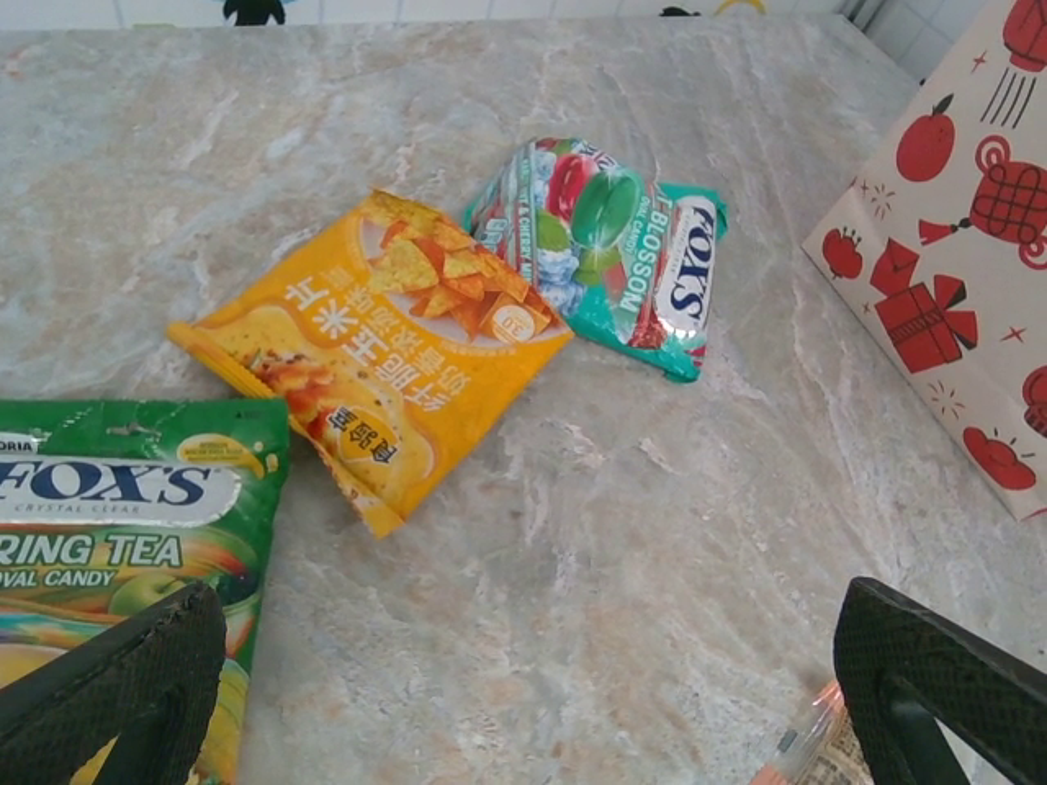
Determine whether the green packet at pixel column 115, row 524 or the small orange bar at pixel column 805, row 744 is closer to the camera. The green packet.
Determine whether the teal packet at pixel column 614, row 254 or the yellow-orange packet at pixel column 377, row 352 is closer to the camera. The yellow-orange packet.
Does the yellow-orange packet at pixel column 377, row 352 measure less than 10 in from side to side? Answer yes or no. Yes.
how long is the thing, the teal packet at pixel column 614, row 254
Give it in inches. 5.6 in.
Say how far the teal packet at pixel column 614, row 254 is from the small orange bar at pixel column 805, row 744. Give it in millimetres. 241 mm.
